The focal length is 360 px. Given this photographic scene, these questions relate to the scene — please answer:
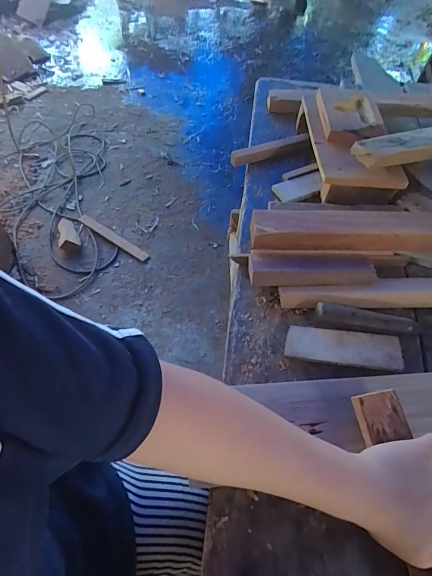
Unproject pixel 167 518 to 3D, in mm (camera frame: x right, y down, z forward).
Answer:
(-59, 282, 439)

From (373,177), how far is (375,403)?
0.401 meters

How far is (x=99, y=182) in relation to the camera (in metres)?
1.737

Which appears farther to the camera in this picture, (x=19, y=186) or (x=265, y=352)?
(x=19, y=186)

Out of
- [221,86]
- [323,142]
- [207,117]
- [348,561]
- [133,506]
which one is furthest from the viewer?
[221,86]

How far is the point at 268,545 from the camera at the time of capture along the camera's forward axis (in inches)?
14.30

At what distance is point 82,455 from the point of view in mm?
231

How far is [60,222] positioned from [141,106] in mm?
1267

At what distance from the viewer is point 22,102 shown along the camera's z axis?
2179mm

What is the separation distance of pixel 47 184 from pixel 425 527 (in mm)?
1805

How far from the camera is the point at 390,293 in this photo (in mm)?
515

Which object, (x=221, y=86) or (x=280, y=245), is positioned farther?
(x=221, y=86)

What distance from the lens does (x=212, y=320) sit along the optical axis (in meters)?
1.293

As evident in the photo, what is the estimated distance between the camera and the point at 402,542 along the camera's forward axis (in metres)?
0.311

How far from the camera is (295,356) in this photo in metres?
0.471

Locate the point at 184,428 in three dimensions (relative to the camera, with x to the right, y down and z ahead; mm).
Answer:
(-23, 100, 255)

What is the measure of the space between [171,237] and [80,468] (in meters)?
1.212

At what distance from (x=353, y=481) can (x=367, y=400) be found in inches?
3.73

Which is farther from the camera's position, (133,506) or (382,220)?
(382,220)

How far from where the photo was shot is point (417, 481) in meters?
0.325

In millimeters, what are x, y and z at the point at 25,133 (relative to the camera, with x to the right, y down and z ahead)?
(-1005, -812, 1887)

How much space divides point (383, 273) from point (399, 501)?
1.179 ft

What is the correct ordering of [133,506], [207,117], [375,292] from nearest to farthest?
[133,506] < [375,292] < [207,117]
